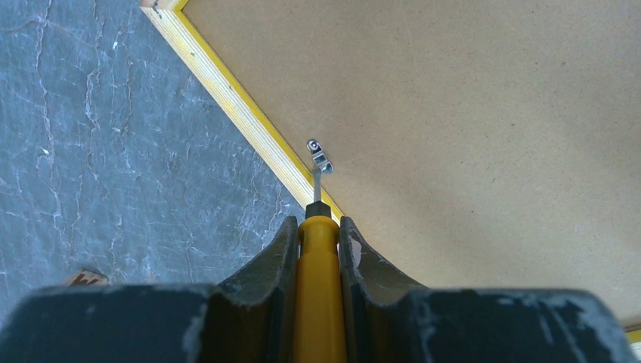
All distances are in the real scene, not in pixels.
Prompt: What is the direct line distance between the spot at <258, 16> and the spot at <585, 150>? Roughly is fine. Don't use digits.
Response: eighteen centimetres

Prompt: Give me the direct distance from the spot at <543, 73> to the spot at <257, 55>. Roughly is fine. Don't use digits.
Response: fifteen centimetres

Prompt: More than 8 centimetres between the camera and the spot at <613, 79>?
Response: yes

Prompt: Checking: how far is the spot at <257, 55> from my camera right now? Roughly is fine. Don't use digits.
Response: eighteen centimetres

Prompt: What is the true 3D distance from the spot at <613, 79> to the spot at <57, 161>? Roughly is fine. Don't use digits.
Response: thirty-seven centimetres

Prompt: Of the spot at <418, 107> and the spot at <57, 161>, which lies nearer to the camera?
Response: the spot at <418, 107>

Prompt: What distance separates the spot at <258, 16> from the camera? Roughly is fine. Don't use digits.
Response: seventeen centimetres

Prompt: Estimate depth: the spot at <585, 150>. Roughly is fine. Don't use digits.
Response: seventeen centimetres

